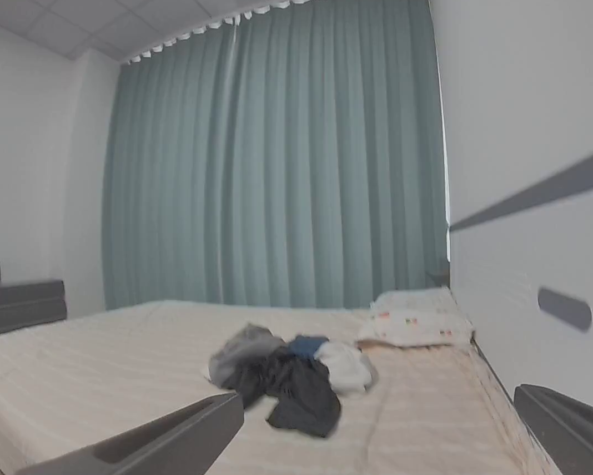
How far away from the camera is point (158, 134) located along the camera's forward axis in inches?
103.96

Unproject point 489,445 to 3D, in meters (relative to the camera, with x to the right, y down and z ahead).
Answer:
(0.320, 0.374, 0.356)

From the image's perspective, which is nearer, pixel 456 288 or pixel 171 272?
pixel 456 288

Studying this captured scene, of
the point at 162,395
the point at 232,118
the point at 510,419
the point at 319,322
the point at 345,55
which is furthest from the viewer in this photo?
the point at 232,118

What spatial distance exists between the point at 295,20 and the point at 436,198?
1890mm

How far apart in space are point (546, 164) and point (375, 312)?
868 mm

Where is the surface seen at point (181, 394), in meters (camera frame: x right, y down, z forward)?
(-0.322, 0.403, 0.708)

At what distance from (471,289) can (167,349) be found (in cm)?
115.7

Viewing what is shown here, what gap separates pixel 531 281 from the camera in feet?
1.272

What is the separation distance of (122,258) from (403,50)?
311.0 cm

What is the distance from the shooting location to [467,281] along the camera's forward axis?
92.8 cm

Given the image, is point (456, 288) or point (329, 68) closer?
point (456, 288)

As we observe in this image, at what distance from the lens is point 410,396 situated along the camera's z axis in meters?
0.590

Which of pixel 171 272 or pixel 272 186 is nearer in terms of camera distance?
pixel 272 186

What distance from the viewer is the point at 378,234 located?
1.875 metres

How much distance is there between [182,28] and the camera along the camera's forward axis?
2.528 m

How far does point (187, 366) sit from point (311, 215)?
1.355 m

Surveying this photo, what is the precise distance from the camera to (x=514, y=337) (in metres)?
0.445

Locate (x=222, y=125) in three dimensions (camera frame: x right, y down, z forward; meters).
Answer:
(-0.628, -0.904, 2.338)

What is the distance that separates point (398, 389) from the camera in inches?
25.06

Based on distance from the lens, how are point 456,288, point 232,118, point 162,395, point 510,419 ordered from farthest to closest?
point 232,118
point 456,288
point 162,395
point 510,419

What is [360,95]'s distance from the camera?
192.5 centimetres

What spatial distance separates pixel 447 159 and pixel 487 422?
1581mm
